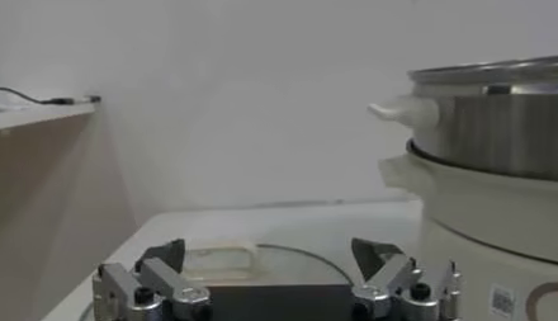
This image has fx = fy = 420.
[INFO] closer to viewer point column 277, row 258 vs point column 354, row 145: point column 277, row 258
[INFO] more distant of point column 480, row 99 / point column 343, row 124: point column 343, row 124
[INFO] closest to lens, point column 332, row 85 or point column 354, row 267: point column 354, row 267
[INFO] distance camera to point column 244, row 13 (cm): 69.6
